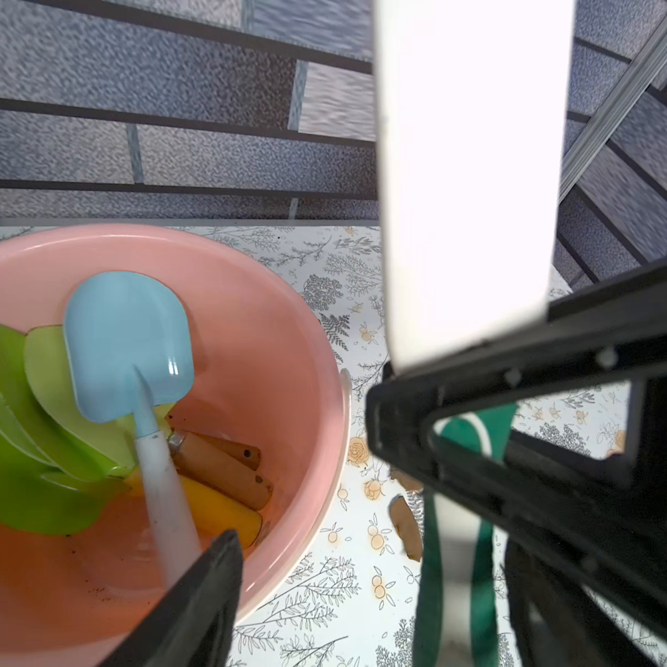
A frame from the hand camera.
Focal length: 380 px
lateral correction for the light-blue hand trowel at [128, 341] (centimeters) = left by 14.6
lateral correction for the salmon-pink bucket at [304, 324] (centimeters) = left by 4.0
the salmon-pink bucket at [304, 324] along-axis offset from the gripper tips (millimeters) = 147
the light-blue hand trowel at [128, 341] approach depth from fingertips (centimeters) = 13.8
